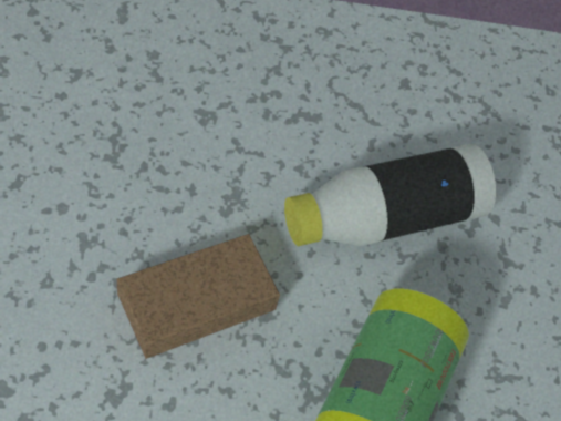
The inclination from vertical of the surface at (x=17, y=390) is 90°.
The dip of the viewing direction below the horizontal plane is 58°.
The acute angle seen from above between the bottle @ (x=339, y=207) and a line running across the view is 19°.
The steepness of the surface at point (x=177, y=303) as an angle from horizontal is 0°.
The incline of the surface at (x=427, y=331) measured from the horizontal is 8°.
